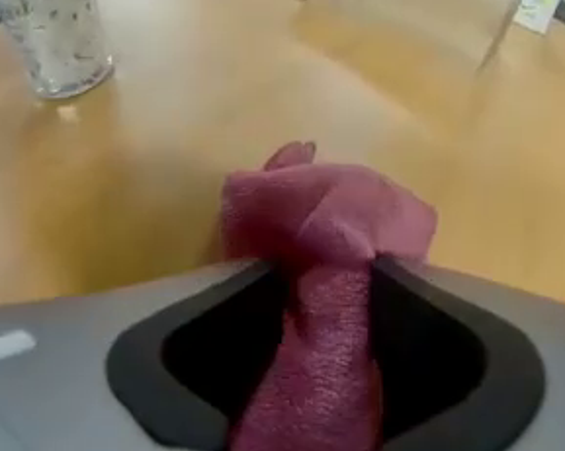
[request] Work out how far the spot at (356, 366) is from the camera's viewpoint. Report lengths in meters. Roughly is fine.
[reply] It's 0.10 meters away.
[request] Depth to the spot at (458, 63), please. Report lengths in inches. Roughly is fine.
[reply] Looks like 7 inches.
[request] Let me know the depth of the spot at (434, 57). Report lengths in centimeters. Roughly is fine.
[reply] The depth is 19 centimeters.
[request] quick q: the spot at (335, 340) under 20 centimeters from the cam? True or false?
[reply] True
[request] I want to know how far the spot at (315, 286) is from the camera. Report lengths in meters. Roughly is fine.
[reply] Roughly 0.11 meters.
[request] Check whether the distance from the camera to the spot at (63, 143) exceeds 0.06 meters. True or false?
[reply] True
